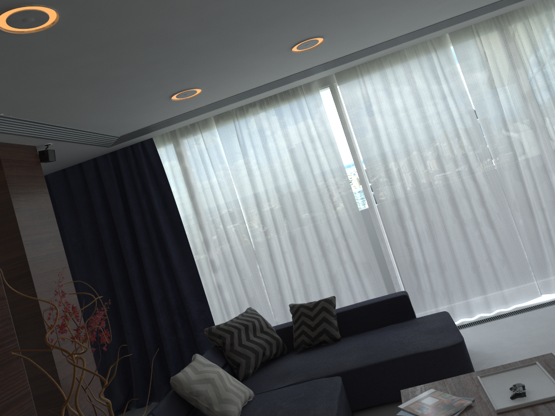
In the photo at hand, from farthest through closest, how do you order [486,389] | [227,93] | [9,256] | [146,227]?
[146,227]
[227,93]
[9,256]
[486,389]

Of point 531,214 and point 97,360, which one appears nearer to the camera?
point 531,214

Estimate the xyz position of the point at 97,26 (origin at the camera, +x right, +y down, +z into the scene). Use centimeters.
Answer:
(-86, -87, 243)

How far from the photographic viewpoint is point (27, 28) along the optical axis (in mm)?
2235

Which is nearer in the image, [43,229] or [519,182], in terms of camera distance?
[43,229]

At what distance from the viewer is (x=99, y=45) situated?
2.65m

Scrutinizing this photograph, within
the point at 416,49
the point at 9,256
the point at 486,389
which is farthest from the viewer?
the point at 416,49

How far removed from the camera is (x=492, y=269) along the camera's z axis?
4.75m

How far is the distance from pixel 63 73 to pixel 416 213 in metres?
3.32

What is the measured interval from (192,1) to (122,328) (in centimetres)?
392

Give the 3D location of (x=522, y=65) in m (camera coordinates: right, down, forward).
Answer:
(2.23, -1.29, 4.62)

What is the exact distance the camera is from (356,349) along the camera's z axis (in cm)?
387

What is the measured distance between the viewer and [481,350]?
13.1ft

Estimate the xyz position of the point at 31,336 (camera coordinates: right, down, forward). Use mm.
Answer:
(-1738, 901, 3777)

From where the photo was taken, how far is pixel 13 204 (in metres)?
3.77

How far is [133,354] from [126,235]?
1.19 m

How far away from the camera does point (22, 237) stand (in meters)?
3.77

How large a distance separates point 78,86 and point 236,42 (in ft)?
3.32

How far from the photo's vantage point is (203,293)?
17.3 ft

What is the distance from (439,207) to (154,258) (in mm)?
2842

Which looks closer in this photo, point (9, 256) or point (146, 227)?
point (9, 256)

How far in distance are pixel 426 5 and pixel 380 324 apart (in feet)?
8.33

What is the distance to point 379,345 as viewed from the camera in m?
3.82
